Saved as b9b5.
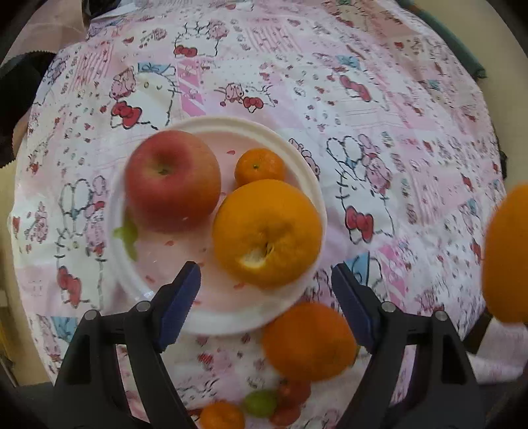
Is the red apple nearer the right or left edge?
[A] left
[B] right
A
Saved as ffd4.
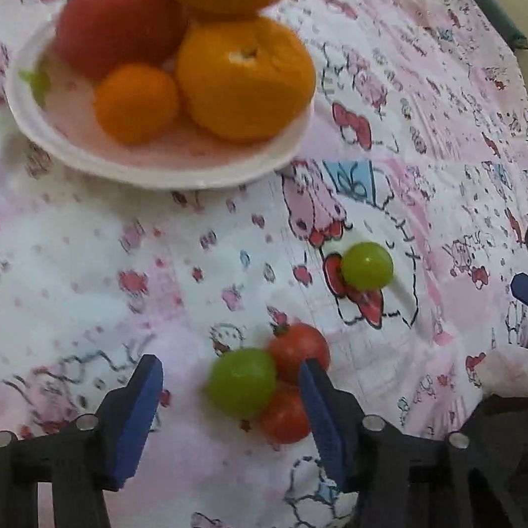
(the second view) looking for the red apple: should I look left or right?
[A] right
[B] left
B
